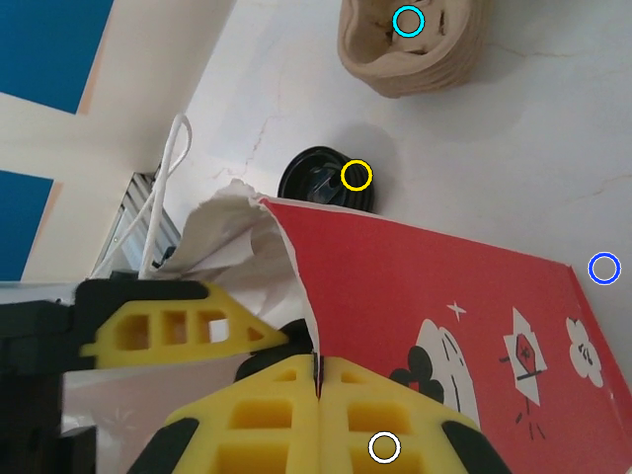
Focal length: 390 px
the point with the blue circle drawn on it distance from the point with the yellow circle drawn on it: 20.1 cm
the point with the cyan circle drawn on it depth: 32.3 cm
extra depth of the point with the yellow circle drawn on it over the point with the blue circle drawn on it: 9.2 cm
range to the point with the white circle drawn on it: 5.7 cm
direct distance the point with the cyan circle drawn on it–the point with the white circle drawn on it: 34.7 cm
